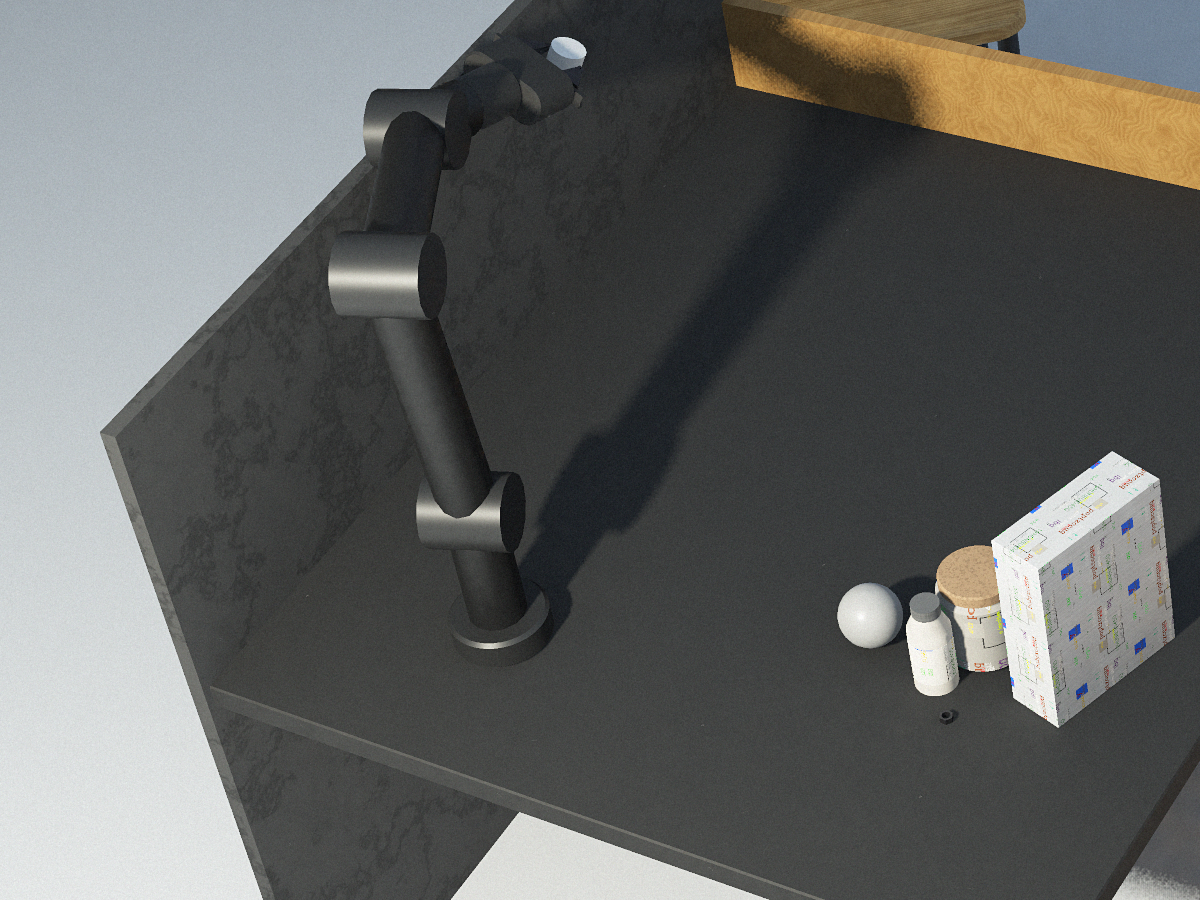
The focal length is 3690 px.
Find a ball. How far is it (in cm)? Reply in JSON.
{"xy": [870, 615], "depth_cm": 372.4}
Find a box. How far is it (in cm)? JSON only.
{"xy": [1084, 588], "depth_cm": 356.4}
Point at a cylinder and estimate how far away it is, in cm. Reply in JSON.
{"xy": [566, 53], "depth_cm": 398.6}
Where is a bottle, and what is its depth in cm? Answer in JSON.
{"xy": [931, 646], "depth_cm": 365.7}
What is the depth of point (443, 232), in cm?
406.5
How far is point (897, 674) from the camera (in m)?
3.73
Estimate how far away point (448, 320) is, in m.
4.12
